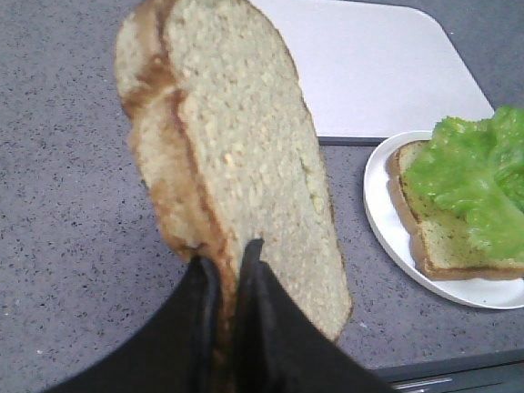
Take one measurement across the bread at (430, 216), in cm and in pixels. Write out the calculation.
True size ≈ 12.4 cm
Opposite edges: (387, 163), (479, 277)
Apparent size = √((479 - 387)² + (277 - 163)²) = 146 px
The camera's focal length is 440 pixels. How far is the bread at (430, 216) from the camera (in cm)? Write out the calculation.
Distance from the camera = focal length × true size / apparent size = 440 × 12.4 / 146 = 37.4 cm
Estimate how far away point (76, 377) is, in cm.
6.4
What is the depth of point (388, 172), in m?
0.424
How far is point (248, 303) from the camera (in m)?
0.104
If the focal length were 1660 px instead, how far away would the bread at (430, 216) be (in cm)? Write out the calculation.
Distance from the camera = focal length × true size / apparent size = 1660 × 12.4 / 146 = 141.0 cm
